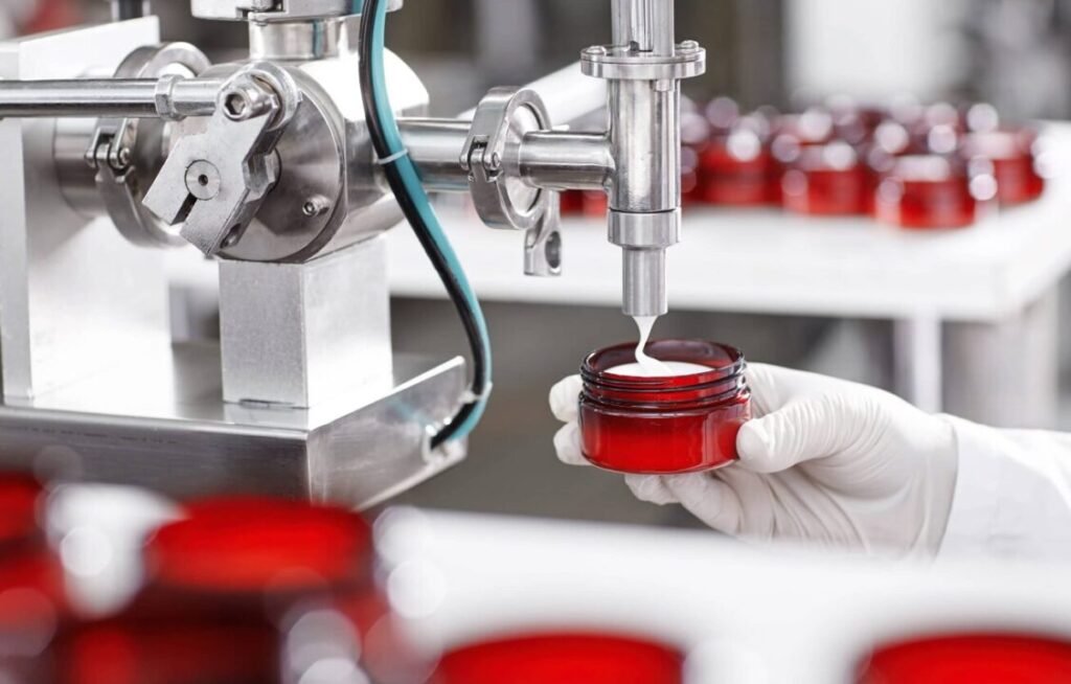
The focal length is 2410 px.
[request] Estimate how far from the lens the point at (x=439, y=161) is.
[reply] Roughly 91.3 cm.
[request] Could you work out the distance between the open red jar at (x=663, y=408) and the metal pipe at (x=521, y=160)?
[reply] Roughly 10.7 cm.
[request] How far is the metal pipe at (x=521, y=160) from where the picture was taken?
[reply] Roughly 89.2 cm.
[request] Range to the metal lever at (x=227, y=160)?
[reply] Roughly 87.9 cm.
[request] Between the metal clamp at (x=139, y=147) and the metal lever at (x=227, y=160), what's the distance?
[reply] Roughly 8.5 cm.
